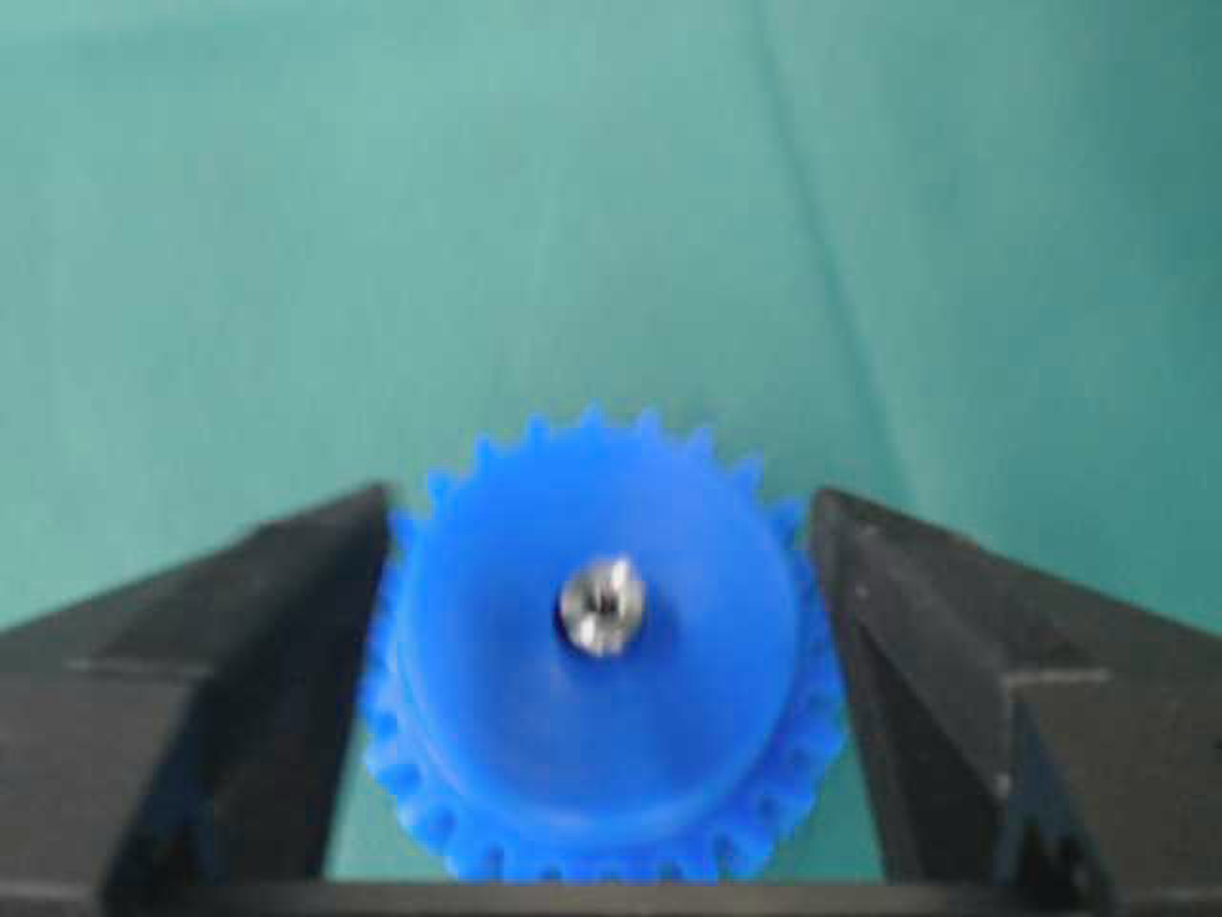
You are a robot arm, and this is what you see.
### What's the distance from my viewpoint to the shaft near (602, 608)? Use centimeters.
Roughly 17.7 centimeters.

